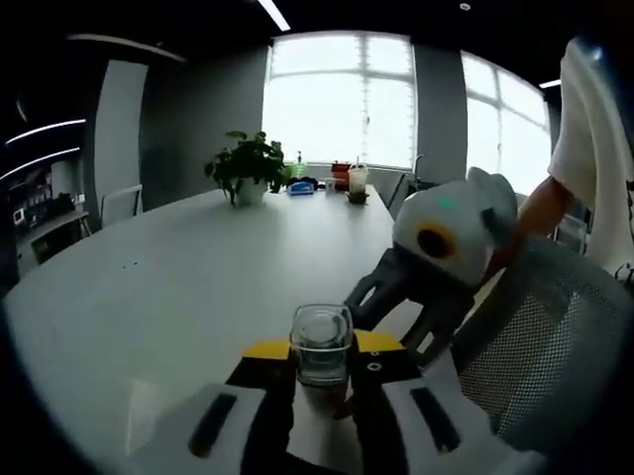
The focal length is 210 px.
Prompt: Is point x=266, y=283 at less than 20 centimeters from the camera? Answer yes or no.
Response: No

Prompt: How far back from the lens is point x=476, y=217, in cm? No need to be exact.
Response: 10 centimeters

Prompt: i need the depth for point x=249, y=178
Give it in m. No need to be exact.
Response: 0.81 meters

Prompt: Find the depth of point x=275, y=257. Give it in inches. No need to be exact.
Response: 16 inches

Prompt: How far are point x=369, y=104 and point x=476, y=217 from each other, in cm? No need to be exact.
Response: 243 centimeters

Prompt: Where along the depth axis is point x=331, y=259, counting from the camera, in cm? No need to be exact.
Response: 42 centimeters

